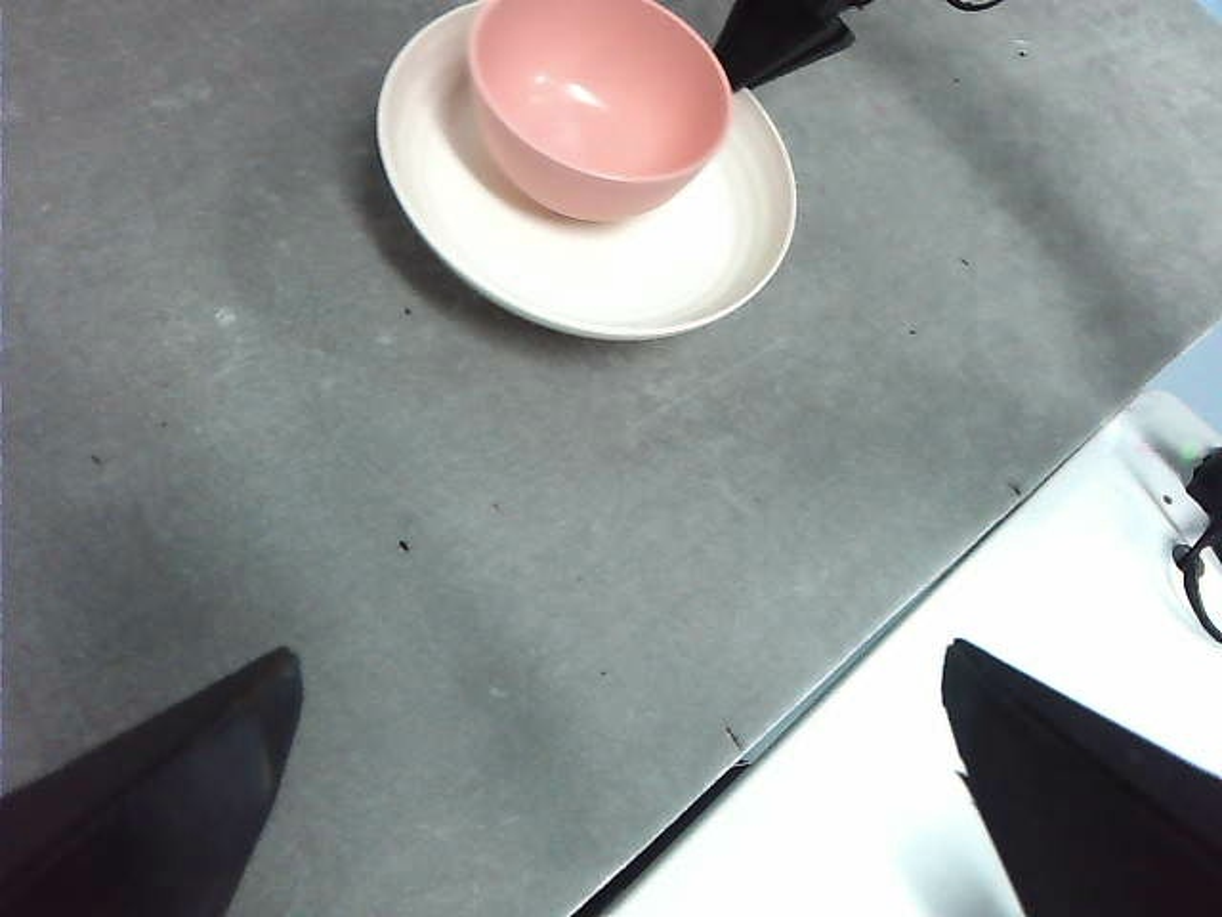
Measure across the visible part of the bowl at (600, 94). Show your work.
Actual size ≈ 12.5 cm
Edges: (478, 110), (730, 110)
Size in pixels = 730 − 478 = 252 px
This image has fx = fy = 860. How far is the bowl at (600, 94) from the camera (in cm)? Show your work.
Distance = focal length × actual size / size in pixels = 860 × 12.5 / 252 = 42.7 cm
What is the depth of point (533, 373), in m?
0.418
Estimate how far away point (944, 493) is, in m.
0.453
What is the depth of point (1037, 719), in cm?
9.6
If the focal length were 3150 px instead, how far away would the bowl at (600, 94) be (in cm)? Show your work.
Distance = focal length × actual size / size in pixels = 3150 × 12.5 / 252 = 156.2 cm
